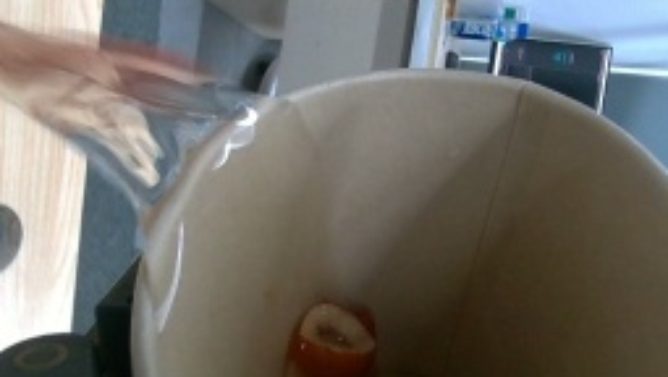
Q1. The tilted paper cup at x=436, y=284 — depth in centimeters? A rough figure will do. Return JSON.
A1. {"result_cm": 14}

Q2. How far does the camera sit from the surface at x=564, y=161 in centimeters? A rough figure will do. Return JSON.
A2. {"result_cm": 10}

Q3. How much distance lies between the surface at x=585, y=187 and the tilted paper cup at x=436, y=284, point to point in centimeters? A rough figure will do. Return JSON.
A3. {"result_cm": 5}

Q4. Work out whether the surface at x=611, y=3 or the surface at x=585, y=187 is the more distant one. Return JSON.
A4. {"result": "surface at x=611, y=3"}

Q5. i need the depth for the surface at x=559, y=171
(in centimeters) A rough figure will do. Return JSON.
A5. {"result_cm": 10}

Q6. how far is the surface at x=611, y=3 from the surface at x=459, y=158 in real life
(in centimeters) A rough figure will do. Return JSON.
A6. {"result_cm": 146}

Q7. Quick one: depth of the surface at x=459, y=158 in centimeters? A rough figure will do. Return JSON.
A7. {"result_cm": 11}

Q8. If I'm looking through this camera, how far away is the surface at x=341, y=9 in centimeters? A rough figure will do. Return JSON.
A8. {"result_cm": 148}

